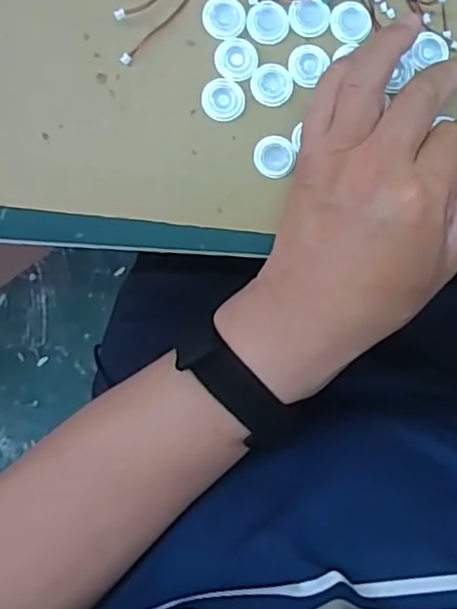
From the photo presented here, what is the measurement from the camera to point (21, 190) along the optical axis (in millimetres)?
350

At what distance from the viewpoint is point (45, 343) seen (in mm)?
1155

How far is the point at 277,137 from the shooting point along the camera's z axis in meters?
0.326

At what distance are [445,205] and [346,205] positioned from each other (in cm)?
4.8

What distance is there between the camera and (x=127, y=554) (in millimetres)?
323

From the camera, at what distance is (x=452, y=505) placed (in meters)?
0.299

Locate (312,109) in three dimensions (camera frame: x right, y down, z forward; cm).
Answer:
(4.4, -10.1, 29.3)

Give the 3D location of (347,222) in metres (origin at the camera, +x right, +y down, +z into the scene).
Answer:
(0.059, -0.041, 0.282)

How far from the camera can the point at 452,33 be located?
30.3cm

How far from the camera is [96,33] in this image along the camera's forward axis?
0.330m

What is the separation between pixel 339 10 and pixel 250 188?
11.2 centimetres

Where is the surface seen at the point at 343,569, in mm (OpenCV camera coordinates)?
(55, 118, 283)

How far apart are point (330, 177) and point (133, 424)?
154mm

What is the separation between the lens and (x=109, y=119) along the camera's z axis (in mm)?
339

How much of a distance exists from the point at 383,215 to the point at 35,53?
206 mm

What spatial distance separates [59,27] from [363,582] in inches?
12.42

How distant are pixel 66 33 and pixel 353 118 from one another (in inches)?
6.47

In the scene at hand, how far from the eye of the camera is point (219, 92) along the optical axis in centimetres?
32.5
